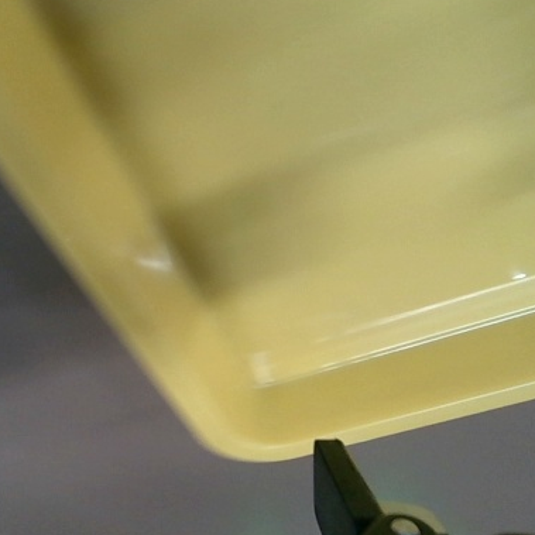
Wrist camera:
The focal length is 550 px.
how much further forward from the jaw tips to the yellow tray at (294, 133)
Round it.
The yellow tray at (294, 133): 4 cm.
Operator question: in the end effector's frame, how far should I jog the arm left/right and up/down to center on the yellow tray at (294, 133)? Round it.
Shift 5 cm to the right and 10 cm up.
